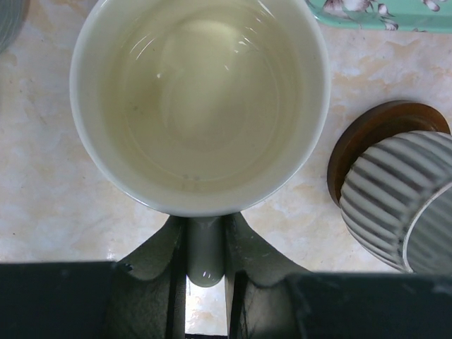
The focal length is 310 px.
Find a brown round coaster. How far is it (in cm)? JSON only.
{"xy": [399, 116], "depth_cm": 23.7}
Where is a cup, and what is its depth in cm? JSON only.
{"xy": [186, 195], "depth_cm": 11.9}
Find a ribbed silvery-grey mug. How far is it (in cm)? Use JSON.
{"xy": [421, 198], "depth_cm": 17.9}
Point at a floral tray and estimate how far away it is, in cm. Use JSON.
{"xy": [419, 15], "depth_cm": 21.0}
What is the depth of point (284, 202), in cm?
26.2
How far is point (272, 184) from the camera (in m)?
0.116
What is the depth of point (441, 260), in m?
0.220
